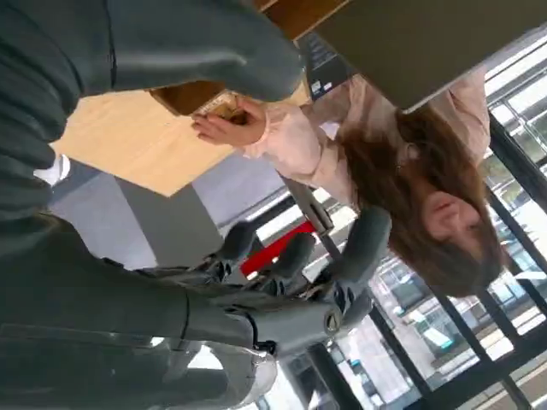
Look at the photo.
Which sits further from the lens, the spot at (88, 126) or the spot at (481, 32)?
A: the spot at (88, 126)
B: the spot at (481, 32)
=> A
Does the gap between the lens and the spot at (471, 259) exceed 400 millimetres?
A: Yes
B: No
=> A
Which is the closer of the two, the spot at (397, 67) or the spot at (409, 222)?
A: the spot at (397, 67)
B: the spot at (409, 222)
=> A
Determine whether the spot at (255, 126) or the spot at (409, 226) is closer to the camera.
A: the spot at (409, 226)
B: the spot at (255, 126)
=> B
